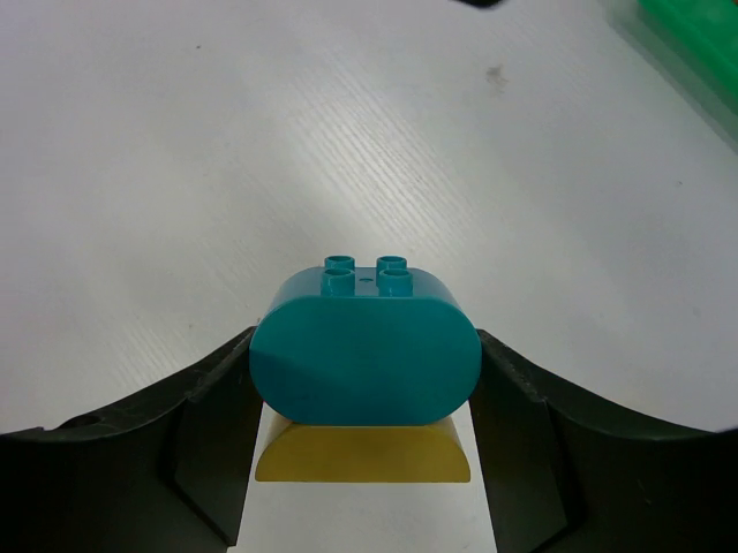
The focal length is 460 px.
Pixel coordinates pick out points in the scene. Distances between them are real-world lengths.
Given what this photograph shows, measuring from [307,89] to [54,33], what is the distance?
0.189m

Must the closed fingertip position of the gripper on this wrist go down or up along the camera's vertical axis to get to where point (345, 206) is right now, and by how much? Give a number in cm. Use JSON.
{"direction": "up", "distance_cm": 6.6}

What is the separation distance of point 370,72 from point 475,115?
78 mm

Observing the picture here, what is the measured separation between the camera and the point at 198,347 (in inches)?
11.48

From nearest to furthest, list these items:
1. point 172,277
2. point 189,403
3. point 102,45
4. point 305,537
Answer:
point 189,403 → point 305,537 → point 172,277 → point 102,45

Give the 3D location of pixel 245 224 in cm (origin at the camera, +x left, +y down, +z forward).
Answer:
(7.9, -3.4, 30.0)

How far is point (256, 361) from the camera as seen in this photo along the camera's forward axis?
121mm

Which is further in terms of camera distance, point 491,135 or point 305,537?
point 491,135

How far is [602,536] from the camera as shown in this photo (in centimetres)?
6.4

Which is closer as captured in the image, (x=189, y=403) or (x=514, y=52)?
(x=189, y=403)

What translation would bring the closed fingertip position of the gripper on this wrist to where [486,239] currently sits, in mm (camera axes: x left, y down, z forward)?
(-78, -44, 146)

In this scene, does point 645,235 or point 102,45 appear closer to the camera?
point 645,235

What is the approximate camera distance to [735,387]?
0.279 metres

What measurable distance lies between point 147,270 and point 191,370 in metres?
0.222

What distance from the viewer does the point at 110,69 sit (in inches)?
12.49

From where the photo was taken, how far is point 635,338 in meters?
0.284

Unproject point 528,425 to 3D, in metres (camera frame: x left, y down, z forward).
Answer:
(-0.031, 0.029, 0.086)

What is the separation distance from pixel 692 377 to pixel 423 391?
247mm

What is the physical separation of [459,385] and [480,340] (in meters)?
0.014

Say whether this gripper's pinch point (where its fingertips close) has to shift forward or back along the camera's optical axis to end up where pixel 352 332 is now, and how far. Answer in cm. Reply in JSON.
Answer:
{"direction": "back", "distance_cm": 3.1}

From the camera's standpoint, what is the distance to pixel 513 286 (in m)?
0.291

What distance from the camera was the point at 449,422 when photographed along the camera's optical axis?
5.38 inches

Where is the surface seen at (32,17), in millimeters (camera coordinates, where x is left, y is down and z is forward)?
(239, -185, 324)

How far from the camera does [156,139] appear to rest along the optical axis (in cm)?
31.0

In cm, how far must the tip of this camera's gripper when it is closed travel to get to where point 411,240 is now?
15.6

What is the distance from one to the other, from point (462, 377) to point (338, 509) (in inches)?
7.75

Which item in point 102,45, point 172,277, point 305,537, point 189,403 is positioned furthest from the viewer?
point 102,45
